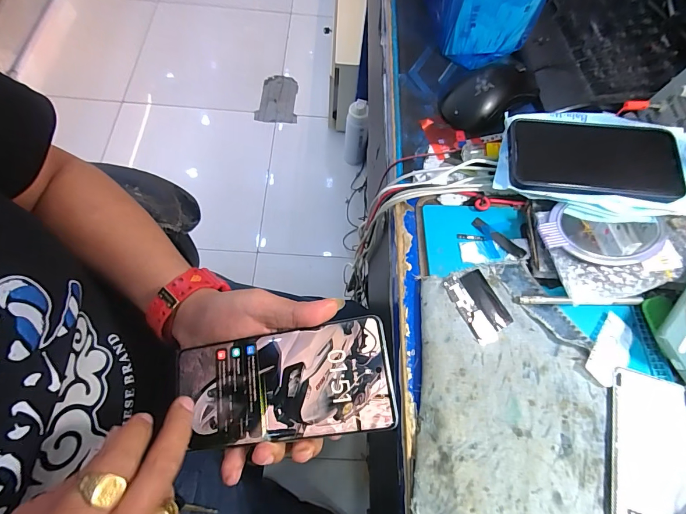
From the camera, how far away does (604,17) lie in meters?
0.478

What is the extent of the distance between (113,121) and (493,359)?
1740 millimetres

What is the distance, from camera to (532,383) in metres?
0.317

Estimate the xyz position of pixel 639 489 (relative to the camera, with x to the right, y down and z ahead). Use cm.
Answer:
(23.8, 18.7, 28.4)

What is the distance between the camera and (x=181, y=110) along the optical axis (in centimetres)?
148.6

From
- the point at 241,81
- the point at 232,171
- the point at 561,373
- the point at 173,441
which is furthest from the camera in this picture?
the point at 241,81

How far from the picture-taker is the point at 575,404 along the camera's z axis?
312 mm

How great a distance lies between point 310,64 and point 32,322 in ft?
6.229

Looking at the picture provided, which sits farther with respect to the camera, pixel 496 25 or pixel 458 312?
pixel 496 25

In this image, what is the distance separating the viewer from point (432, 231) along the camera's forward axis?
0.371m

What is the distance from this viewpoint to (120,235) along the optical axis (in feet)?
1.080

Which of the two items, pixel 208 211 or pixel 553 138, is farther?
pixel 208 211

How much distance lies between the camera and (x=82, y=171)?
0.347 m

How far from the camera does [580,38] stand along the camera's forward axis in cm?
46.1

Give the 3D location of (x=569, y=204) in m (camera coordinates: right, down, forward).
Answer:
(0.222, -0.051, 0.347)

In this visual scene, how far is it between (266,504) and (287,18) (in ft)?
6.493

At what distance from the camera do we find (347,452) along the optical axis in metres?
1.008

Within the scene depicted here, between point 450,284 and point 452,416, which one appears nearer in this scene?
point 452,416

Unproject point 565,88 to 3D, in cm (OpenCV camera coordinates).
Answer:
(27.4, -20.8, 43.8)

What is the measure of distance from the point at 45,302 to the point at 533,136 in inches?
17.73

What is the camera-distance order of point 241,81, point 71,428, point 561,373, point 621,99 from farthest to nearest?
1. point 241,81
2. point 621,99
3. point 561,373
4. point 71,428

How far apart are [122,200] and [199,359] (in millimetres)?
195

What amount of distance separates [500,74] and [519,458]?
0.406 metres
